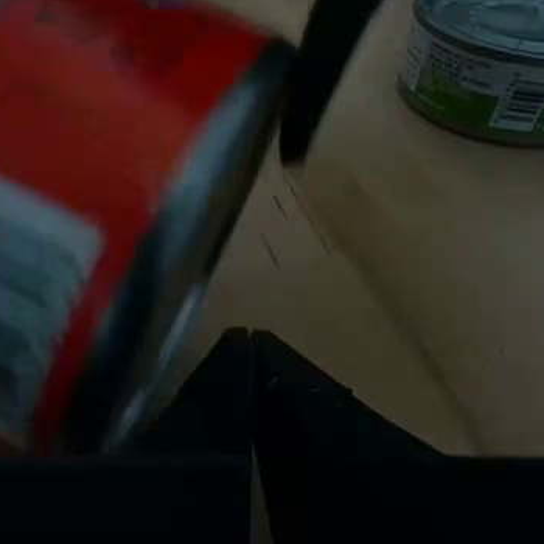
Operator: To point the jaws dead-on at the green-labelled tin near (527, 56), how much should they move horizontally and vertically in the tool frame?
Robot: Right by 9.2 cm / up by 6.5 cm
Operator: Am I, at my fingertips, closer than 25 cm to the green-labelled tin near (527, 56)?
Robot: Yes
